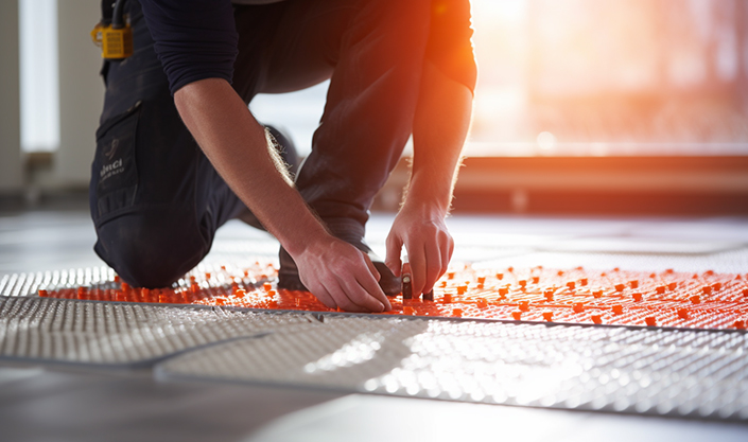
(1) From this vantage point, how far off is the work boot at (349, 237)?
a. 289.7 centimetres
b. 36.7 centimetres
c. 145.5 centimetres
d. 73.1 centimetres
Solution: c
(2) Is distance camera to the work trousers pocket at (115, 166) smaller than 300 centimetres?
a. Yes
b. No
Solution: a
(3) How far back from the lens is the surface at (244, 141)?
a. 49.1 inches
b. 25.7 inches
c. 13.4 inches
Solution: a
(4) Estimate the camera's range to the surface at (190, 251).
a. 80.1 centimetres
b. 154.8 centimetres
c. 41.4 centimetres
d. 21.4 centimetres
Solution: b
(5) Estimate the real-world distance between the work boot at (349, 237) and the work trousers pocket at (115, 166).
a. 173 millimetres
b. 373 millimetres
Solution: b
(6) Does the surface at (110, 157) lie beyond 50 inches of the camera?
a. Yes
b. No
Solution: a
